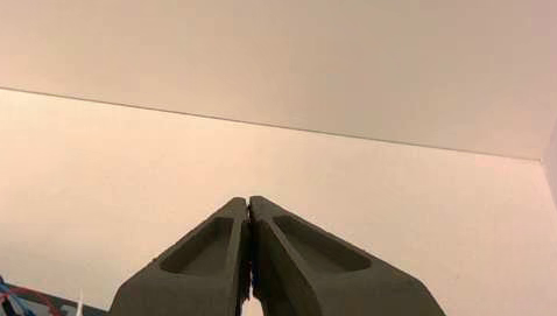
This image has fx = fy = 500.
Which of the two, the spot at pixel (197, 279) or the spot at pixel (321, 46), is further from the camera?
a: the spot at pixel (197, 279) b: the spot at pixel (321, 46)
b: the spot at pixel (321, 46)

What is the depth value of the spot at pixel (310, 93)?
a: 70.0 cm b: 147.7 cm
a: 70.0 cm

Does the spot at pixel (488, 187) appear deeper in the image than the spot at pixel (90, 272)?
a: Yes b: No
a: Yes

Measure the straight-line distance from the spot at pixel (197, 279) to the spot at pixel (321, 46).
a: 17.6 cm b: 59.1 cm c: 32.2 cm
b: 59.1 cm

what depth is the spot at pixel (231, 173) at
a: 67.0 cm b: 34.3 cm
a: 67.0 cm

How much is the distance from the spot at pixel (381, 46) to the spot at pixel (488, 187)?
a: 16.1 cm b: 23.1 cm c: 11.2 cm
b: 23.1 cm

